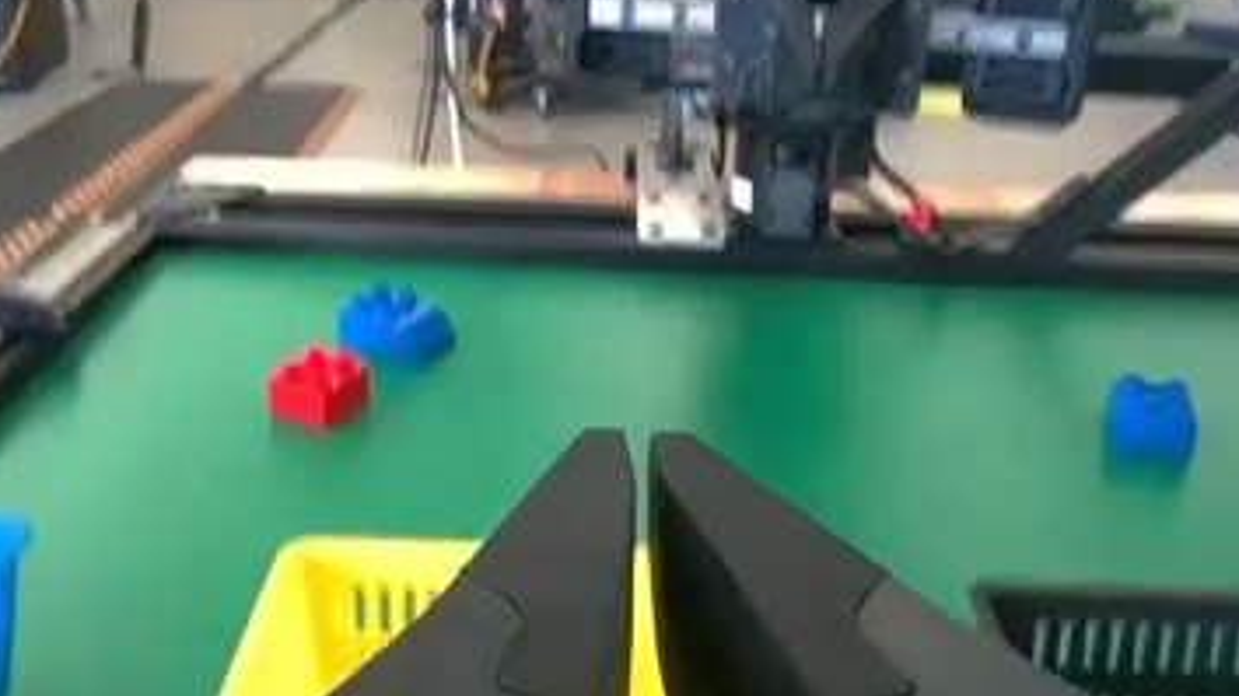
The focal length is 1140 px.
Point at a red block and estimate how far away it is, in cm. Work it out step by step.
Pixel: (323, 379)
Edge pixels: (267, 388), (369, 388)
Size in pixels = 369 - 267 = 102 px
Physical size ≈ 4.4 cm
Distance = focal length · physical size / size in pixels = 1140 · 4.4 / 102 = 49.2 cm
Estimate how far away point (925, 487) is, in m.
0.458
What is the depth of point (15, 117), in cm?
363.8
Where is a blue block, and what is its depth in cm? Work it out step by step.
Pixel: (393, 323)
Edge pixels: (340, 316), (454, 333)
Size in pixels = √((454 - 340)² + (333 - 316)²) = 115 px
Physical size ≈ 5.6 cm
Distance = focal length · physical size / size in pixels = 1140 · 5.6 / 115 = 55.5 cm
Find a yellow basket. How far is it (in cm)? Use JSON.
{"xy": [355, 585], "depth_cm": 31.5}
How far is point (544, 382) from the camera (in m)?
0.533
